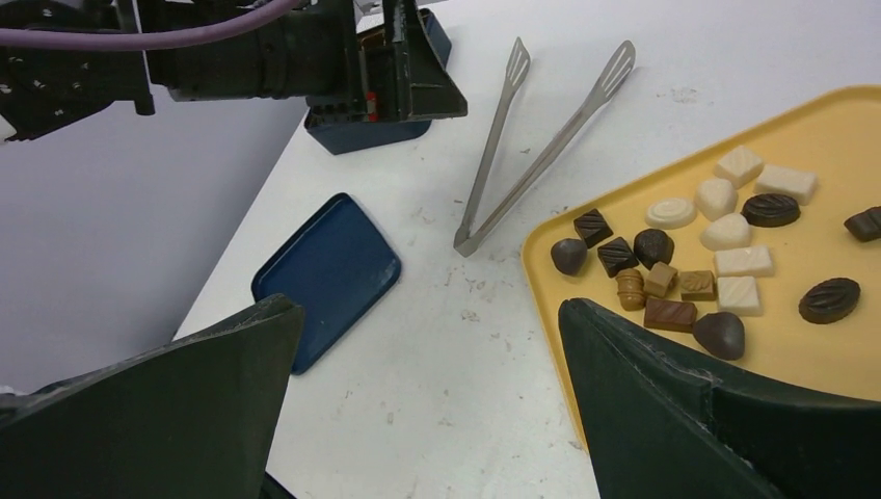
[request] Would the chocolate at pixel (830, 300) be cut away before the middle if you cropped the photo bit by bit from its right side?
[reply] Yes.
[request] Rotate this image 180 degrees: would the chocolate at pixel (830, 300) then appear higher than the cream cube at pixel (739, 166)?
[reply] Yes.
